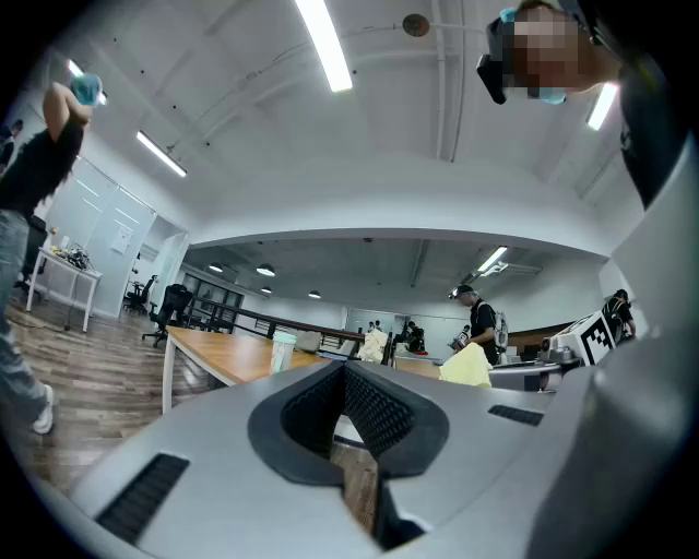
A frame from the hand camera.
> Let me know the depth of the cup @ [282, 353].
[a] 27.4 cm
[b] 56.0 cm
b
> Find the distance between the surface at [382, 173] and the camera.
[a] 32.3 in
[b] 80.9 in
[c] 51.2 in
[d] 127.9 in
b
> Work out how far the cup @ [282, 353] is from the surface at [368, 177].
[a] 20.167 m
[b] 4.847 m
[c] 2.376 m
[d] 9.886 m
c
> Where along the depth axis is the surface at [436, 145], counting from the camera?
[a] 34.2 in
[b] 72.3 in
b
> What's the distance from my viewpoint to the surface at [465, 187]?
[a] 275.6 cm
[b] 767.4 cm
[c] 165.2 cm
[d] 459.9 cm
c
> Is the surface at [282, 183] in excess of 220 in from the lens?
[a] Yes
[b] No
b
